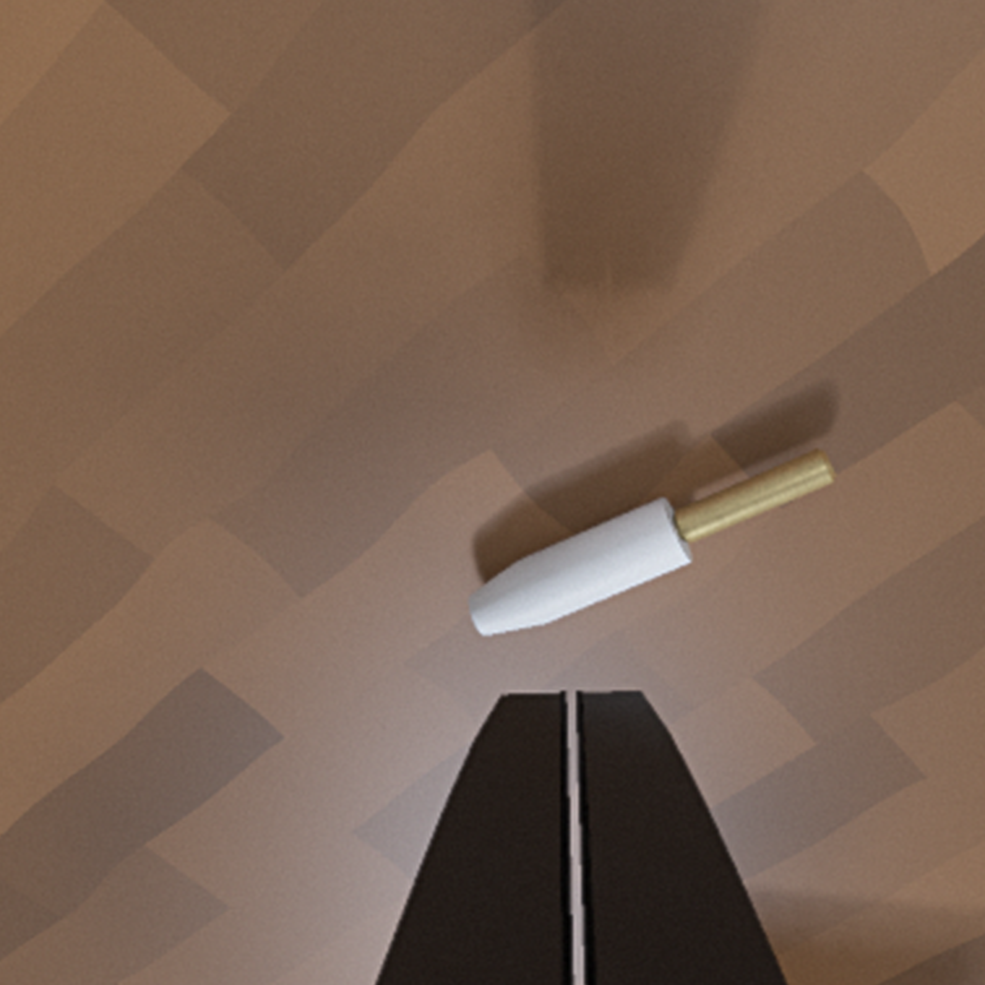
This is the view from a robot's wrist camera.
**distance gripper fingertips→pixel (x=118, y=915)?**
around 9.1 centimeters

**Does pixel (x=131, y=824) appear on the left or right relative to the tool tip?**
left

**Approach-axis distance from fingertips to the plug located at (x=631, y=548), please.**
around 2.0 centimeters

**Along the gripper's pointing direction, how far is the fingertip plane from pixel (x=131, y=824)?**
around 2.9 centimeters

